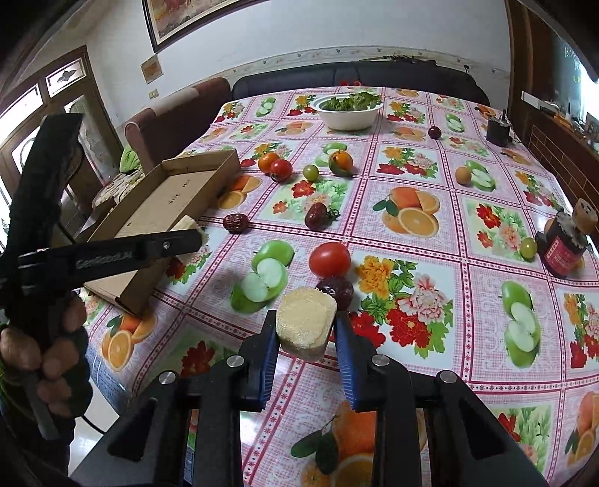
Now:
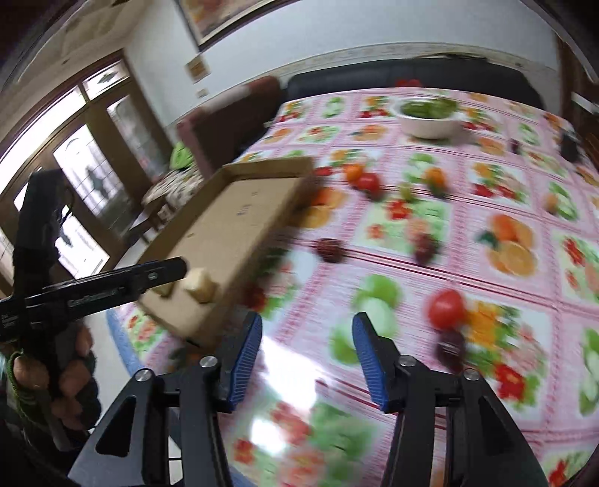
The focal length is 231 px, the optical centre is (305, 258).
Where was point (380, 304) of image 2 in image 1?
[273, 262]
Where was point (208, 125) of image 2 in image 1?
[155, 127]
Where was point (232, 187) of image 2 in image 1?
[167, 182]
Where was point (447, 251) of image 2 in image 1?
[343, 218]
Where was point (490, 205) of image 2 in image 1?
[395, 180]
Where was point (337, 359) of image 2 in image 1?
[234, 309]
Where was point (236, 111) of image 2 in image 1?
[183, 113]
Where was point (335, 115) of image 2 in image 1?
[266, 114]
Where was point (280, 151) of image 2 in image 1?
[212, 148]
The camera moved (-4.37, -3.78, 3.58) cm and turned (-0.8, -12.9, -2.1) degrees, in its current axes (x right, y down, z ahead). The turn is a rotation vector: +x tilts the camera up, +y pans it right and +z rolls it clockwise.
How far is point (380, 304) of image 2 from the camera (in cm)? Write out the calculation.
In image 1: (273, 262)
Lens distortion: small
With the camera's turn undone = (273, 262) rotated by (0.8, 12.9, 2.1) degrees = (325, 259)
Parallax in x = 325 - 380 = -55 px
Pixels from centre = 325 - 305 = 20 px
Depth = (focal length * move right - pixels from centre * move ahead) / parallax = (231 * (-4.37) - 20 * 3.58) / (-55) = (-1009.47 - 71.6) / (-55) = -1081.07 / (-55) = 19.7 cm
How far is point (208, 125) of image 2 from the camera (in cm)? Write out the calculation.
In image 1: (155, 127)
Lens distortion: too large to triangulate
Depth by eye: about 116.9 cm
